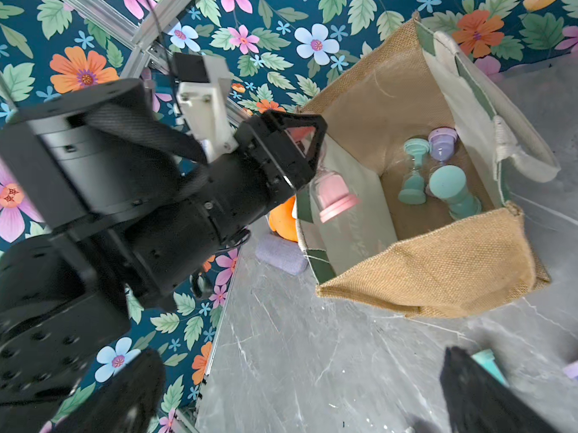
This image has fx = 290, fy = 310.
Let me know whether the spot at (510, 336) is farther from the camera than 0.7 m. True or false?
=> False.
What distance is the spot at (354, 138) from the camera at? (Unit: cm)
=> 42.7
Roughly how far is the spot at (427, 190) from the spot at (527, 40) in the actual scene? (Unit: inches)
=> 9.7
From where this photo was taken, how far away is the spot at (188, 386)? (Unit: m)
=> 0.767
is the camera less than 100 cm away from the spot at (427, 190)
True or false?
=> True.
